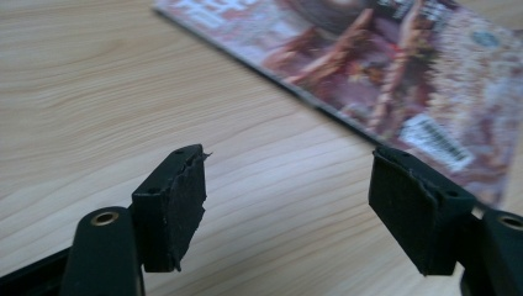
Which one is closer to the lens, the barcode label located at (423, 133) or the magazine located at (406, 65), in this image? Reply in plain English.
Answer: Comparing the barcode label located at (423, 133) and the magazine located at (406, 65), the smaller distance from the camera belongs to the barcode label.
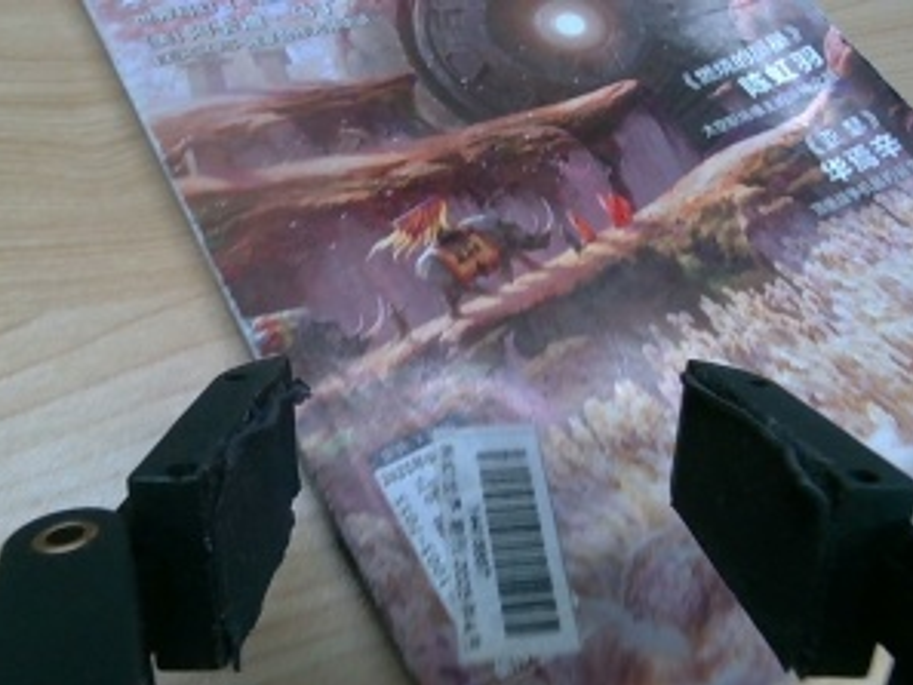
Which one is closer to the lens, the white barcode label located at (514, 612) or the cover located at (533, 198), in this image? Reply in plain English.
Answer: Comparing the white barcode label located at (514, 612) and the cover located at (533, 198), the smaller distance from the camera belongs to the white barcode label.
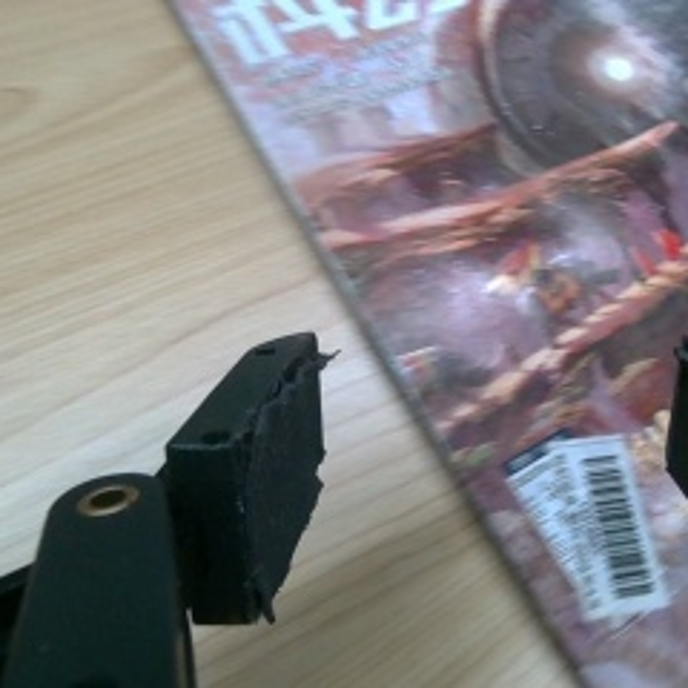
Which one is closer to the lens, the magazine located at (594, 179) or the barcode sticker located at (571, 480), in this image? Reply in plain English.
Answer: Comparing the magazine located at (594, 179) and the barcode sticker located at (571, 480), the smaller distance from the camera belongs to the barcode sticker.
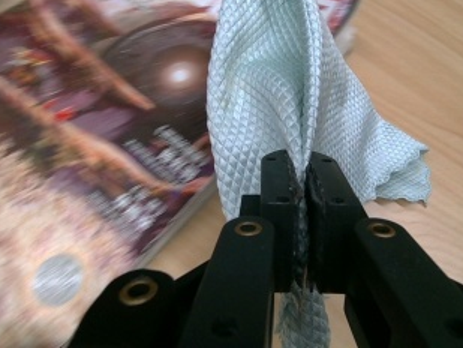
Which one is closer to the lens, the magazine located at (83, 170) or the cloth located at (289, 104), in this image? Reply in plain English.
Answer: Comparing the magazine located at (83, 170) and the cloth located at (289, 104), the smaller distance from the camera belongs to the cloth.
